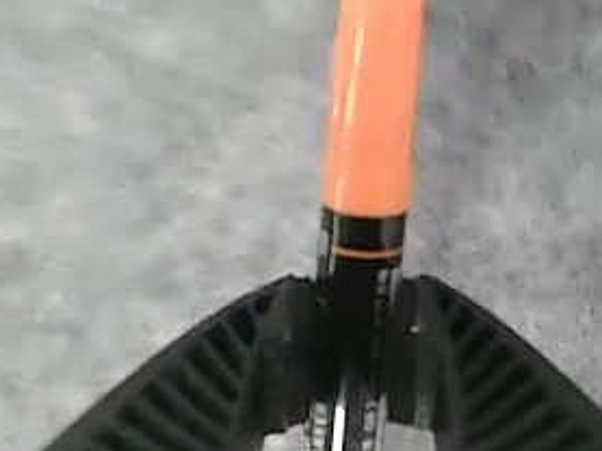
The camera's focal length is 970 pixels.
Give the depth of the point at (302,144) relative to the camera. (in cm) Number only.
16.3
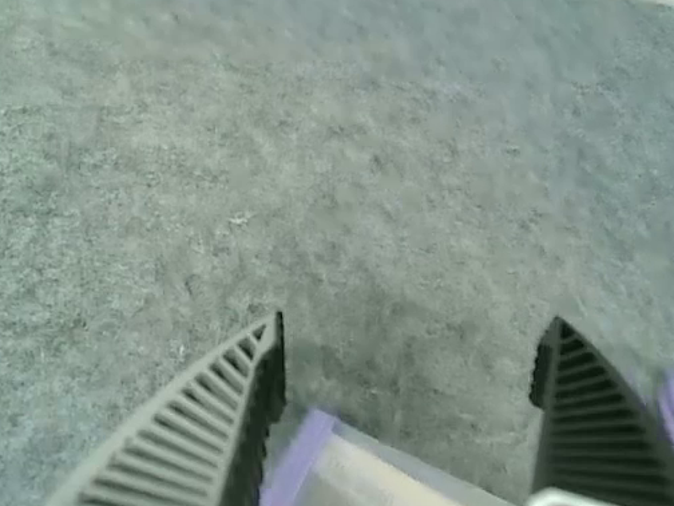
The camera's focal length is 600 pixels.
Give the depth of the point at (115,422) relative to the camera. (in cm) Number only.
23.7
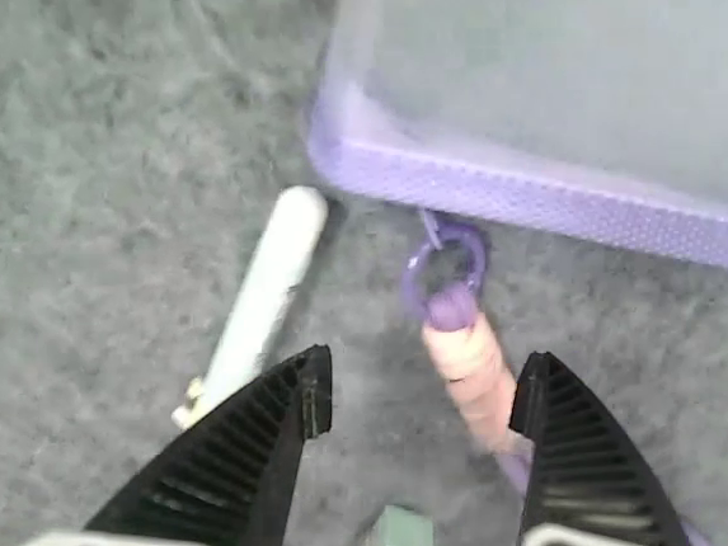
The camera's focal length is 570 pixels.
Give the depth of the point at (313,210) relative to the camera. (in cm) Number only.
12.5
